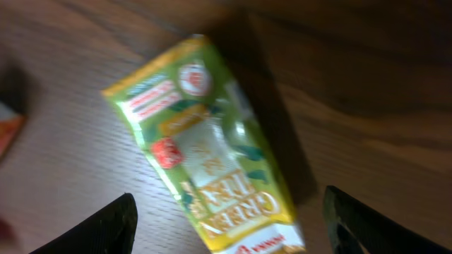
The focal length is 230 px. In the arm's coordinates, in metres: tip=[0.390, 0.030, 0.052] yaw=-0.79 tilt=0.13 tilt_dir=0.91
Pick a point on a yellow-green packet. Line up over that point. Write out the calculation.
Yellow-green packet: pixel (179, 102)
Where the gripper would land: (224, 174)
Gap right in the image ≈ -0.021 m
Gap up in the image ≈ 0.039 m
Image right, in the arm's axes = (cos(yaw), sin(yaw)) = (cos(-0.79), sin(-0.79)) = (0.704, -0.710)
Image up, in the arm's axes = (-sin(yaw), cos(yaw)) = (0.710, 0.704)
Move = gap right × image right + gap up × image up = -0.021 × (0.704, -0.710) + 0.039 × (0.710, 0.704) = (0.013, 0.042) m
Goal = tip + move = (0.390, 0.030) + (0.013, 0.042) = (0.403, 0.072) m
Length of the move = √(0.013² + 0.042²) = 0.044 m
Lined up before moving (within 0.02 m)? 0.044 ≥ 0.02, so no
